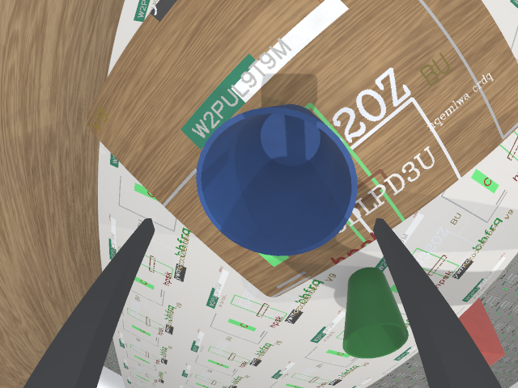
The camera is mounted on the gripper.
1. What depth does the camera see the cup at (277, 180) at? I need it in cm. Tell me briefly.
Estimated at 22.0 cm.
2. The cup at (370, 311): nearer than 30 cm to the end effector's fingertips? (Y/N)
Y
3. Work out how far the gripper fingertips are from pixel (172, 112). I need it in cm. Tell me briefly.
The gap is 18.3 cm.
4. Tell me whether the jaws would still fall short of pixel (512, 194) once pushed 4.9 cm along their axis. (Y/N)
Y
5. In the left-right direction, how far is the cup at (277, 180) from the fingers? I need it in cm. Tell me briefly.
Should be 1.1 cm right.
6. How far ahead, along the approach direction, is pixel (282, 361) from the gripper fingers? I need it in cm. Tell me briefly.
Pixel (282, 361): 9.3 cm.
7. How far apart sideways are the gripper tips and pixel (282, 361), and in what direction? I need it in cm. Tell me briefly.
Approximately 3.7 cm right.
